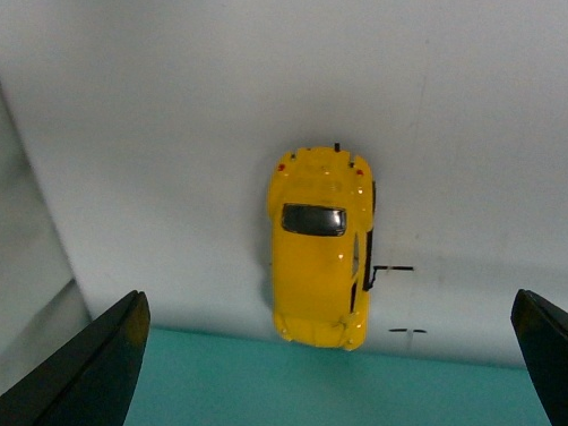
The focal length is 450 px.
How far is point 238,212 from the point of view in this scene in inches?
9.06

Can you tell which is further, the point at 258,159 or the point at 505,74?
the point at 258,159

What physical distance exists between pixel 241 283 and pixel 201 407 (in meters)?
0.065

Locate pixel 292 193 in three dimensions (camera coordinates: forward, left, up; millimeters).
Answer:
(186, -3, 8)

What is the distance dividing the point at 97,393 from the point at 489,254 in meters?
0.185

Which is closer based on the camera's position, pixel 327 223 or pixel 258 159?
pixel 327 223

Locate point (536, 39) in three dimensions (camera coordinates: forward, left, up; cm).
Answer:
(16.2, -9.3, 6.4)

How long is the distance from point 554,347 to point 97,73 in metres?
0.205

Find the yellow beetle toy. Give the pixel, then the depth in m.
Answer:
[319,249], 0.184 m

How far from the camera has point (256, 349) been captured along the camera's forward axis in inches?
10.18

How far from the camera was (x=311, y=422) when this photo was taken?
215 millimetres

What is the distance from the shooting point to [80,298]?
0.977ft

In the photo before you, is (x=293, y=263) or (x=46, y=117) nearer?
(x=293, y=263)

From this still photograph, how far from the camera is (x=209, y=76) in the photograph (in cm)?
19.7

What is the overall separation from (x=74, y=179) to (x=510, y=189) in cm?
21.7

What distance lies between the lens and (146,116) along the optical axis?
21.4 cm

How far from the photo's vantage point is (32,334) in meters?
0.255

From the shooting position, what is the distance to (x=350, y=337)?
0.224 m
